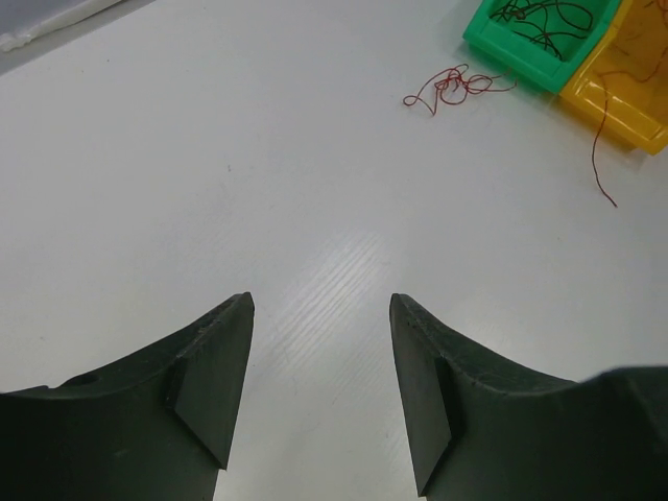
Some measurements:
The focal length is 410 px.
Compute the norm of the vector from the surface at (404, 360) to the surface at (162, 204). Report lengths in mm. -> 267
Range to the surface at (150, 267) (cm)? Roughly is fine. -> 30
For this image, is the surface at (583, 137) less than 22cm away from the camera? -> no
